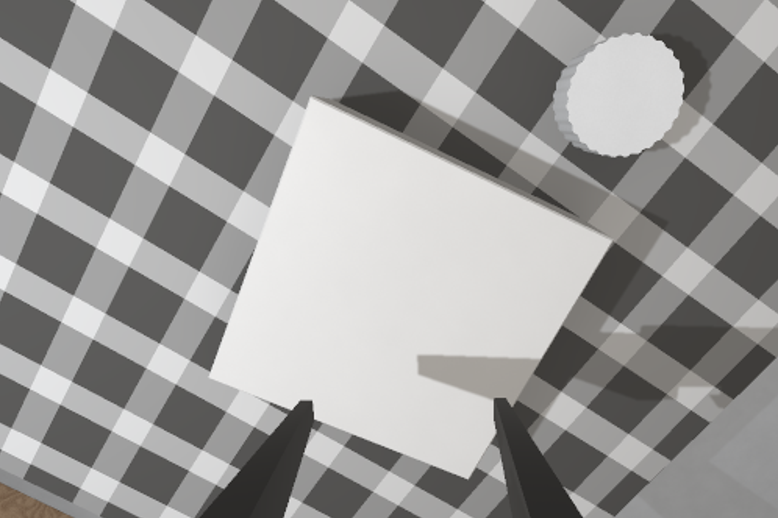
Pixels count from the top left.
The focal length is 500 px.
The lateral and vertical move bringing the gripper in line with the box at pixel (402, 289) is zero centimetres to the left and three centimetres up.
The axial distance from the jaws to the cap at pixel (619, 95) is seven centimetres.
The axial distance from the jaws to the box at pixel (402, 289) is five centimetres.
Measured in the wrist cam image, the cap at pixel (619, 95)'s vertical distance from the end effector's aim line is ten centimetres up.
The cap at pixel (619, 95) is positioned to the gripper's right.
